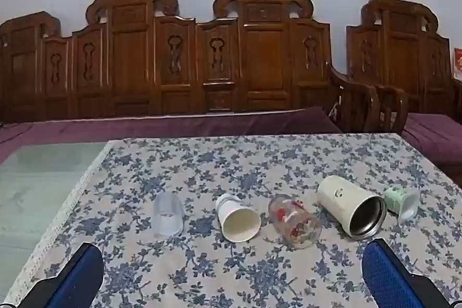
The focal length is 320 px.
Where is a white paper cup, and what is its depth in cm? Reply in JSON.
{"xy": [240, 221], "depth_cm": 56.1}
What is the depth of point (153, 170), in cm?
82.2
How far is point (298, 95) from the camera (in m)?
1.631
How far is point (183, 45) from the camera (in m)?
1.587
